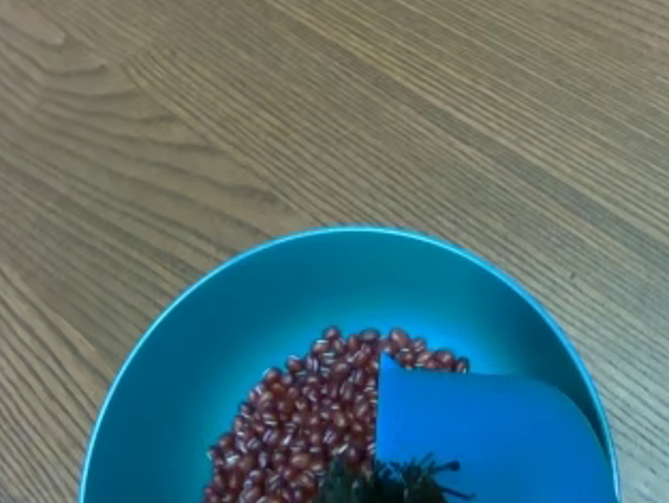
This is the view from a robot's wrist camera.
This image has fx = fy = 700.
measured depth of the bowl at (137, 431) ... 24.7 cm
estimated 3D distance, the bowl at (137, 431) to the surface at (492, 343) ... 13.1 cm
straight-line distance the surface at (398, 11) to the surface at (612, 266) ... 18.9 cm
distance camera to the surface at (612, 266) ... 31.5 cm
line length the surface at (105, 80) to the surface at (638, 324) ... 32.6 cm
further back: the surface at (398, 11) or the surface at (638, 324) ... the surface at (398, 11)
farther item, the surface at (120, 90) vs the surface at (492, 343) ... the surface at (120, 90)
